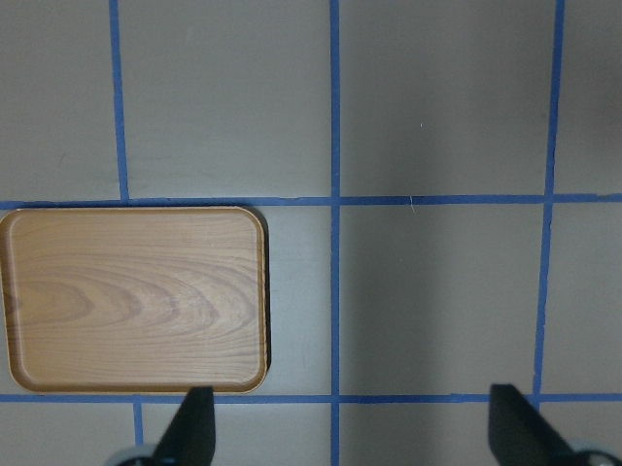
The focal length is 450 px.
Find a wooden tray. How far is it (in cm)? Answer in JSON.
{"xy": [128, 300], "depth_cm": 53.3}
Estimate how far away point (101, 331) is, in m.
0.54
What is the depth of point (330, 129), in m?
0.51
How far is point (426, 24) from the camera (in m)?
0.49
